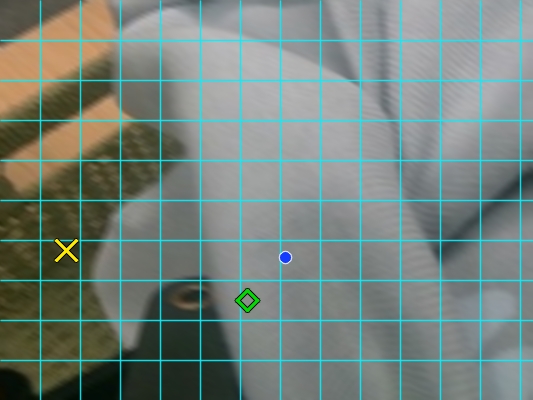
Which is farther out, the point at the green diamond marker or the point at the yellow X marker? point at the yellow X marker
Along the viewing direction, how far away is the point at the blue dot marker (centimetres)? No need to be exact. 6
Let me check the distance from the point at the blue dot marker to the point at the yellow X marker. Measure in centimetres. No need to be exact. 29
